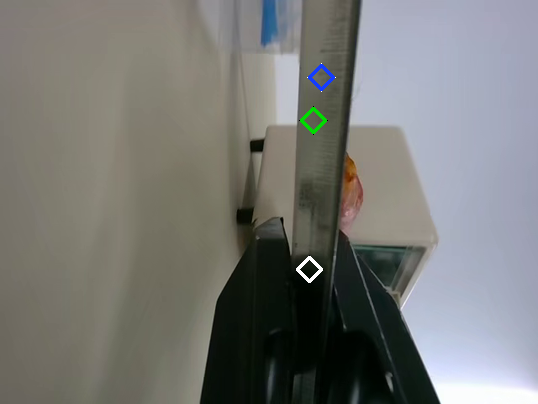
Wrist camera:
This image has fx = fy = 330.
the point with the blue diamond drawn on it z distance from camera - 5.5 cm
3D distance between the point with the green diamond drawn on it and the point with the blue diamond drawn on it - 0.7 cm
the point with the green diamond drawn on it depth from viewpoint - 5.6 cm
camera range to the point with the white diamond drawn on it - 6.2 cm
